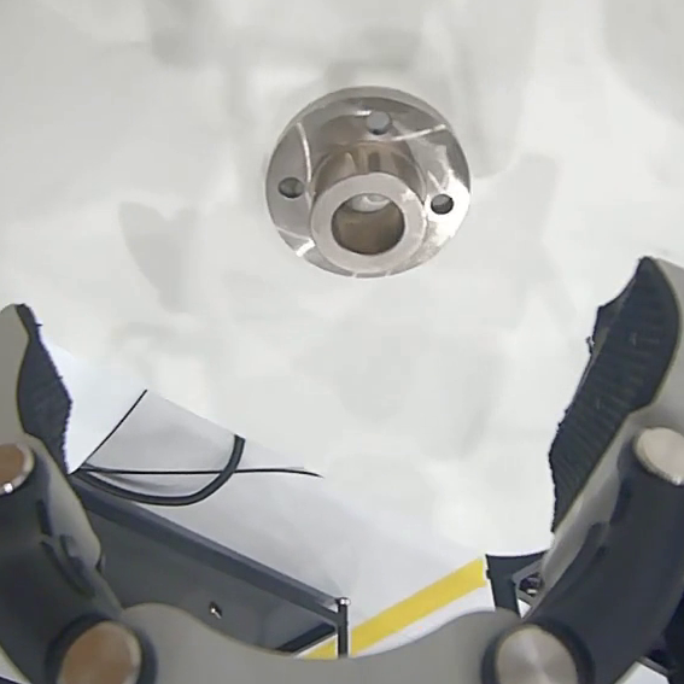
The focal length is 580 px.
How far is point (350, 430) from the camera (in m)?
0.230
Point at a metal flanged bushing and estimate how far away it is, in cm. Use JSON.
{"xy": [369, 171], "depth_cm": 14.1}
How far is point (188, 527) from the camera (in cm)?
131.5
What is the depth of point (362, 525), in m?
1.310
